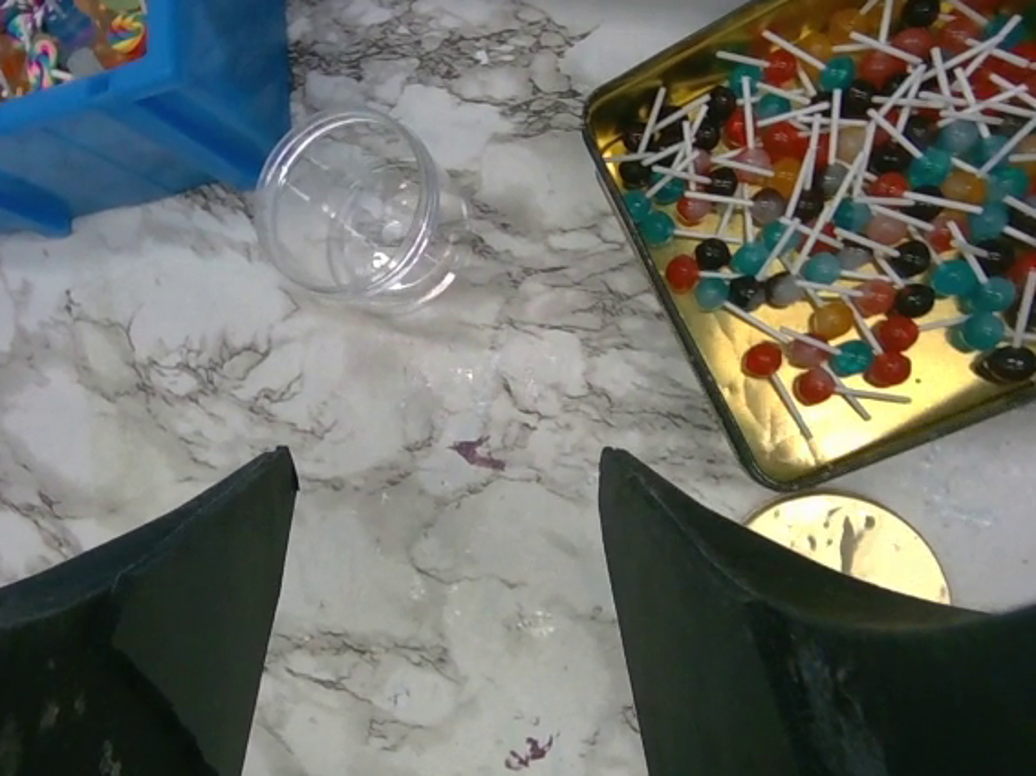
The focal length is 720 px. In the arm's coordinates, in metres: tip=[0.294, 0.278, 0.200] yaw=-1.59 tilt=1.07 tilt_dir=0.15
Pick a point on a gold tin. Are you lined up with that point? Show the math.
Gold tin: at (950, 398)
Going straight down, the gripper lands at: (585, 484)
Error right in the image ≈ 0.145 m
Error up in the image ≈ 0.029 m
Image right, in the arm's axes = (cos(yaw), sin(yaw)) = (cos(-1.59), sin(-1.59)) = (-0.019, -1.000)
Image up, in the arm's axes = (-sin(yaw), cos(yaw)) = (1.000, -0.019)
Move = error right * image right + error up * image up = 0.145 * (-0.019, -1.000) + 0.029 * (1.000, -0.019) = (0.026, -0.146) m
New position = tip + move = (0.294, 0.278) + (0.026, -0.146) = (0.320, 0.132) m
Length of the move = sqrt(0.026^2 + (-0.146)^2) = 0.148 m
Lined up (within 0.02 m)? 0.148 >= 0.02, so no
